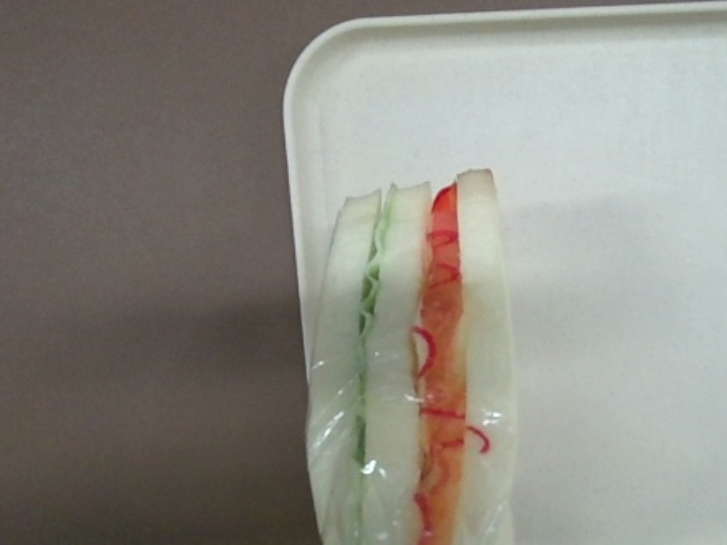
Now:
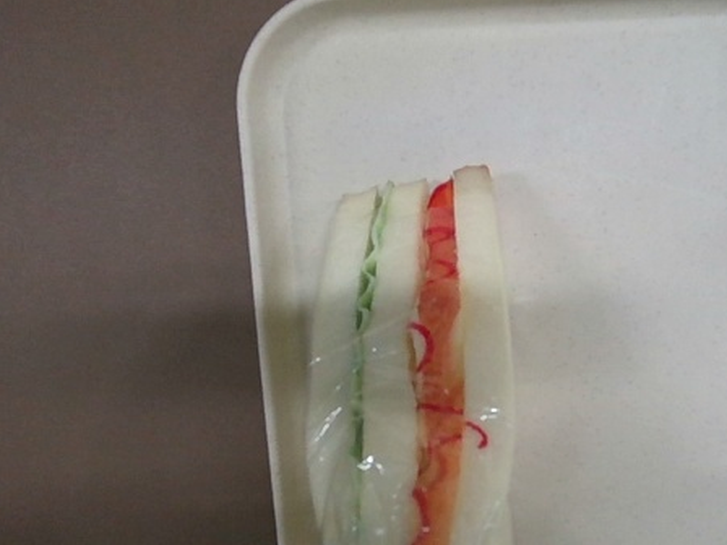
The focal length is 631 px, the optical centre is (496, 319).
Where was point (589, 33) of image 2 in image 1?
[566, 53]
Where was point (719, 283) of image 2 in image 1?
[670, 255]
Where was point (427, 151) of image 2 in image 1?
[435, 149]
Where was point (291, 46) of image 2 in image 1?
[325, 64]
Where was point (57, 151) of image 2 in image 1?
[132, 149]
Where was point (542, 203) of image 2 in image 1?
[528, 191]
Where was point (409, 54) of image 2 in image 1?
[421, 70]
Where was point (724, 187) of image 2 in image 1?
[673, 178]
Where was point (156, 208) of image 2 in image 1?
[214, 195]
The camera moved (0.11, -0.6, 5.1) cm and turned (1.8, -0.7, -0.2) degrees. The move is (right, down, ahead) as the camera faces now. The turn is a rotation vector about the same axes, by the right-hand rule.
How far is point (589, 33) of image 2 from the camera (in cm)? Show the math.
Same point in image 1: (566, 53)
Lens distortion: small
With the camera's turn undone = (566, 53) rotated by (-1.8, 0.7, 0.2) degrees = (574, 76)
Parallax in y = 76 - 33 = 43 px
Pixels from centre = 76 - 319 = -243 px
Depth = (focal length · move down - pixels from centre · move ahead) / parallax = (631 · (-0.6) - (-243) · 5.1) / 43 = (-378.6 - (-1239.3)) / 43 = 860.7 / 43 = 20.0 cm
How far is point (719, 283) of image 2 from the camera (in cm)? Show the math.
Same point in image 1: (670, 255)
Lens distortion: small
With the camera's turn undone = (670, 255) rotated by (-1.8, 0.7, 0.2) degrees = (678, 275)
Parallax in x = 678 - 719 = -41 px
Pixels from centre = 678 - 496 = 182 px
Depth = (focal length · move right - pixels from centre · move ahead) / parallax = (631 · 0.11 - 182 · 5.1) / (-41) = (69.41 - 928.2) / (-41) = -858.79 / (-41) = 20.9 cm
